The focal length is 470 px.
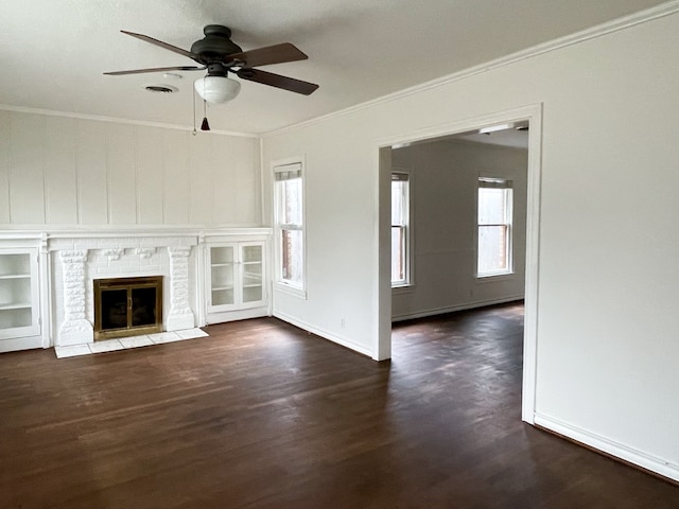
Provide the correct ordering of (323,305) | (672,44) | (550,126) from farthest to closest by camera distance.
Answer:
(323,305), (550,126), (672,44)

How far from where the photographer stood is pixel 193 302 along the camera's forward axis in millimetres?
6227

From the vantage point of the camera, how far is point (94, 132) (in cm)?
560

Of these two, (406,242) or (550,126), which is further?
(406,242)

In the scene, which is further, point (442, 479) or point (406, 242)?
point (406, 242)

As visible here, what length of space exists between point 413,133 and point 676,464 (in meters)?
3.03

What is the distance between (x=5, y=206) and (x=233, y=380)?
3.28 m

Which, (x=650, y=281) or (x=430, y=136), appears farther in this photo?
(x=430, y=136)

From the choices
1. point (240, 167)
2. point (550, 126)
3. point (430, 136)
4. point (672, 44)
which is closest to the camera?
point (672, 44)

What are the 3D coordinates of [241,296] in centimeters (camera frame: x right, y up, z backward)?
(-138, -59, -662)

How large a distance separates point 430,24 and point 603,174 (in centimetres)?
139

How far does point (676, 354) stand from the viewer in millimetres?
2617

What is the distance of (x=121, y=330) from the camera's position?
18.6 feet

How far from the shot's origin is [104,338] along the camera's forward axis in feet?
18.2

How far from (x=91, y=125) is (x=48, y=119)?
1.44 ft

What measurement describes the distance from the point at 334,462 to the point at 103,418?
1.83 m

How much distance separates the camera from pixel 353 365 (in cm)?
466

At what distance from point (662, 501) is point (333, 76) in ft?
11.6

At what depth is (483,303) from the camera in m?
7.60

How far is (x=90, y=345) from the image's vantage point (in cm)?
534

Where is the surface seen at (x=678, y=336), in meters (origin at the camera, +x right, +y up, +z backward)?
(1.87, -0.45, -2.60)

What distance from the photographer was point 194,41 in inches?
123

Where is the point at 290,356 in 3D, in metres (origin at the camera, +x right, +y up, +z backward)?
(-0.52, -1.07, -4.95)
